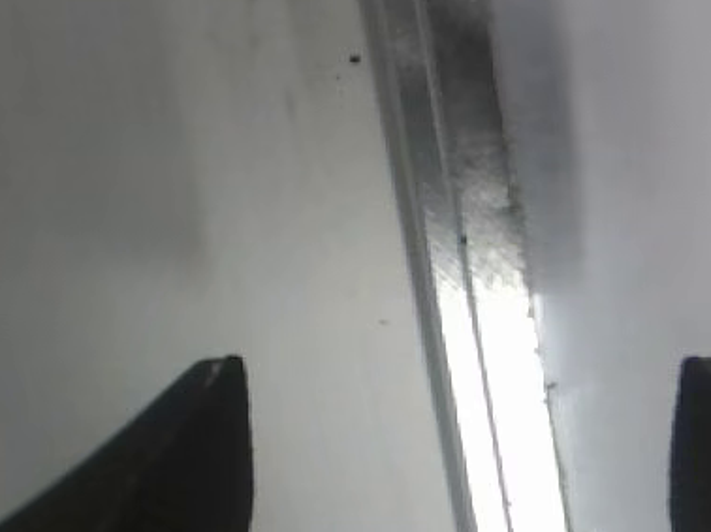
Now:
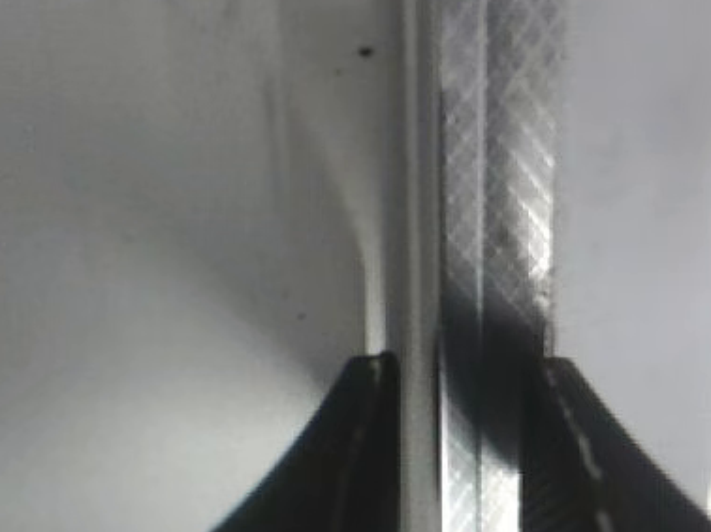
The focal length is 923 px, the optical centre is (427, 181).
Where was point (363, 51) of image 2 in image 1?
[353, 59]
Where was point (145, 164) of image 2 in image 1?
[202, 150]
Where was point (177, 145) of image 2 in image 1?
[223, 135]
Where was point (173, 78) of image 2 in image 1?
[215, 86]
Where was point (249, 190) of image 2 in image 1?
[276, 164]
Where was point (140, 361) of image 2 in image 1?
[215, 299]
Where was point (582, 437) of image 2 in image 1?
on the gripper
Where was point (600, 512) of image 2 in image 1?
on the gripper
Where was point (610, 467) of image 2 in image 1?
on the gripper
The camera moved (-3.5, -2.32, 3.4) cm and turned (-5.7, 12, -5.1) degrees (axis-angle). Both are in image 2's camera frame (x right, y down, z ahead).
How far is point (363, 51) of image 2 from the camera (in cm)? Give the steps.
Same point in image 1: (353, 59)
Lens distortion: small
Corrected for the turn = (353, 59) rotated by (5.7, -12, 5.1) degrees = (165, -58)
Parallax in x = 165 − 363 = -198 px
Pixels from centre = 165 − 427 = -262 px
Depth = (focal length × move right − pixels from centre × move ahead) ÷ parallax = (923 × (-3.5) − (-262) × 3.4) ÷ (-198) = (-3230.5 − (-890.8)) ÷ (-198) = -2339.7 ÷ (-198) = 11.8 cm
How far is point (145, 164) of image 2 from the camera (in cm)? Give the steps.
Same point in image 1: (202, 150)
Lens distortion: small
Corrected for the turn = (202, 150) rotated by (5.7, -12, 5.1) degrees = (-12, 20)
Parallax in x = -12 − 145 = -157 px
Pixels from centre = -12 − 427 = -439 px
Depth = (focal length × move right − pixels from centre × move ahead) ÷ parallax = (923 × (-3.5) − (-439) × 3.4) ÷ (-157) = (-3230.5 − (-1492.6)) ÷ (-157) = -1737.9 ÷ (-157) = 11.1 cm
